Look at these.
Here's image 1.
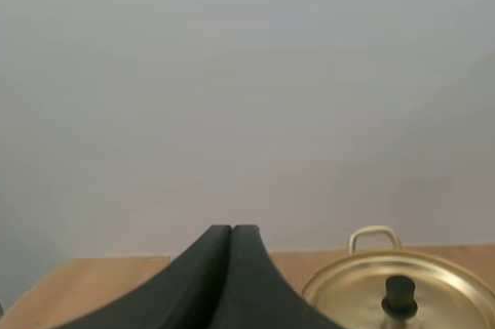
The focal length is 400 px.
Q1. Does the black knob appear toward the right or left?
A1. right

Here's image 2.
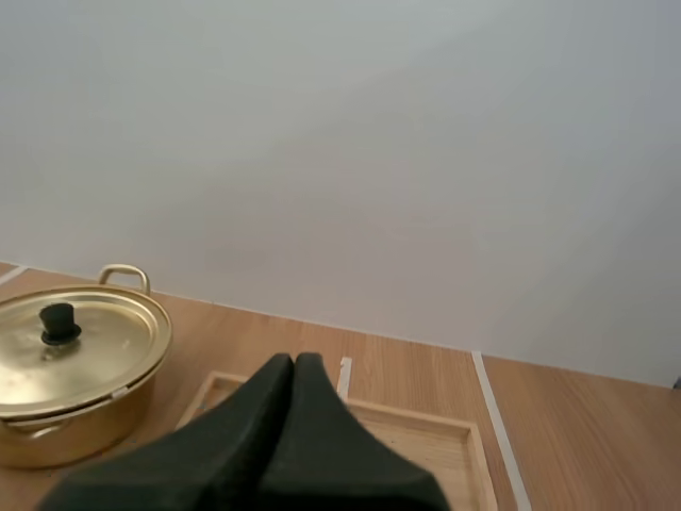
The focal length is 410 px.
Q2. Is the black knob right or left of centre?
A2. left

